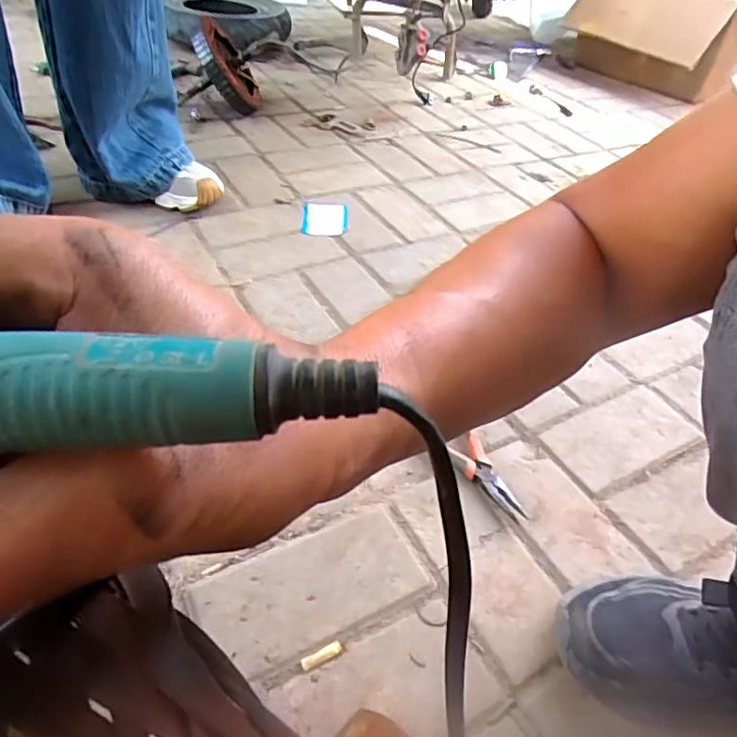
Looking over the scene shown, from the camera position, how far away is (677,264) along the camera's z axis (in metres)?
0.255

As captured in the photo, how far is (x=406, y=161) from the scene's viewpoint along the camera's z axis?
116.7cm

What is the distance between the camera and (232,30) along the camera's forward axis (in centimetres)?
148.1

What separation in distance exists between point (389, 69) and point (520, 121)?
1.662 feet

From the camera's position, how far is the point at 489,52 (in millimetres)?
1823

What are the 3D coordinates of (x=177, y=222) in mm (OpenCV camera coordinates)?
(-308, -236, 895)

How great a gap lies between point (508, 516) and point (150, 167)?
743 mm

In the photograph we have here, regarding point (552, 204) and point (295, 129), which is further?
point (295, 129)

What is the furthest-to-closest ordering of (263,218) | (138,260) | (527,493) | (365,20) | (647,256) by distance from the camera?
(365,20) > (263,218) > (527,493) > (647,256) > (138,260)

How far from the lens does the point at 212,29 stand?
1187 millimetres

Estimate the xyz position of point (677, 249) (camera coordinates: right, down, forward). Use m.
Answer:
(0.140, -0.054, 0.252)

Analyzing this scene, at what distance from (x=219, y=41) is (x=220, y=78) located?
0.116 meters

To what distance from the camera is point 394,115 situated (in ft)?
4.449

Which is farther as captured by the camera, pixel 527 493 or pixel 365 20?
pixel 365 20

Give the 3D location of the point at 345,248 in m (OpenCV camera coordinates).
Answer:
(-0.038, -0.194, 0.892)

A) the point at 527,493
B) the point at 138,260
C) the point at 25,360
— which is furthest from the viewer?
the point at 527,493

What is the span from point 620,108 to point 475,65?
0.472 metres

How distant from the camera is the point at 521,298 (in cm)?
23.4

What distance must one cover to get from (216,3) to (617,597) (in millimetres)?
1763

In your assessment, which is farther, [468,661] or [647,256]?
[468,661]

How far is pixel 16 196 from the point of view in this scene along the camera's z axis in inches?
30.10

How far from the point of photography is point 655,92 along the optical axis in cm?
156.5

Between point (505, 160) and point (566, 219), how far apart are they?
1029mm
